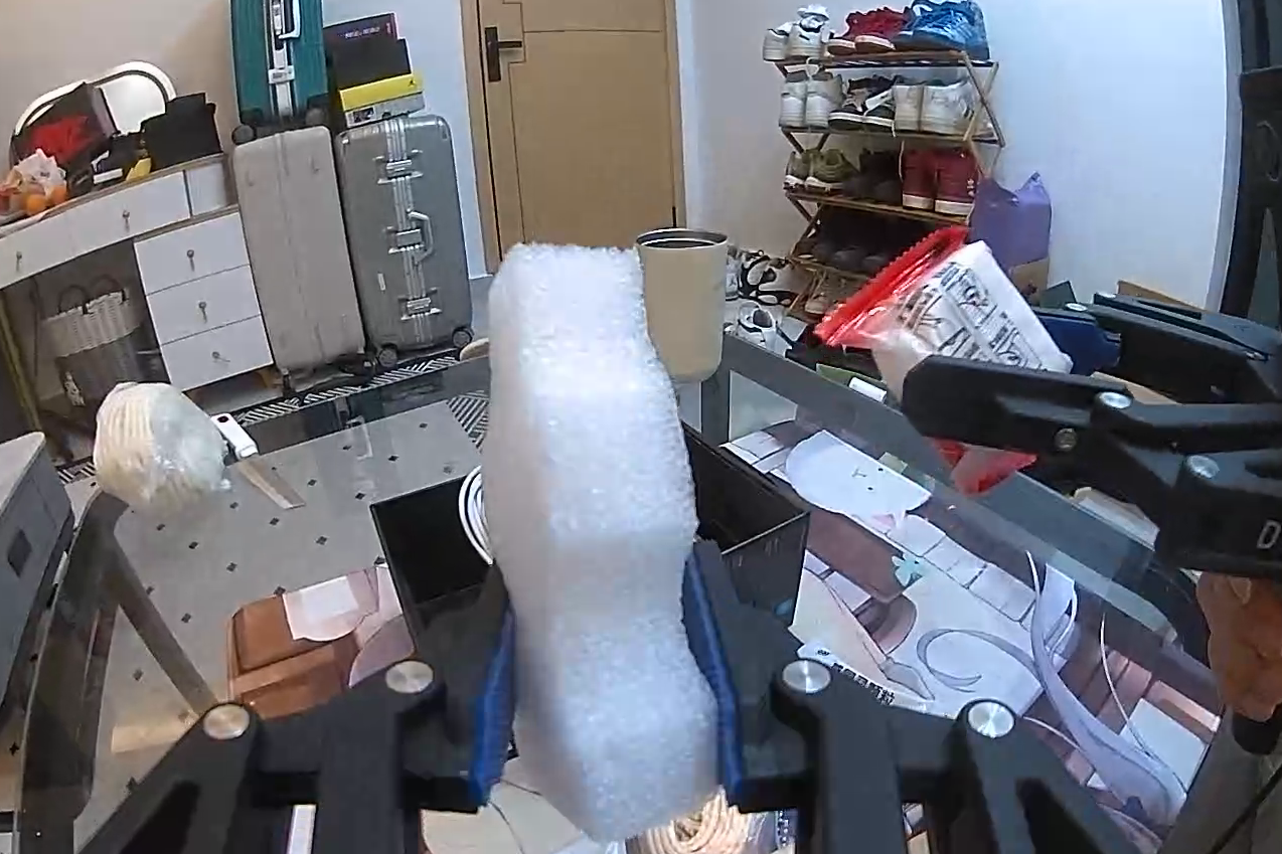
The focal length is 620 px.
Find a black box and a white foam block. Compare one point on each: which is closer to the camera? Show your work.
Black box: at (442, 567), depth ≈ 31.7 cm
White foam block: at (588, 473), depth ≈ 8.4 cm
Comparison: 8.4 < 31.7
Answer: white foam block
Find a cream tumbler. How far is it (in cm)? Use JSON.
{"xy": [682, 264], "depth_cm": 50.3}
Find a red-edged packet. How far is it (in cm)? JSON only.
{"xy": [866, 318], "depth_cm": 14.0}
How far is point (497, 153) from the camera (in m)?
2.204
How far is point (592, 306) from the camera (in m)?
0.098
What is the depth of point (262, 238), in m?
1.507
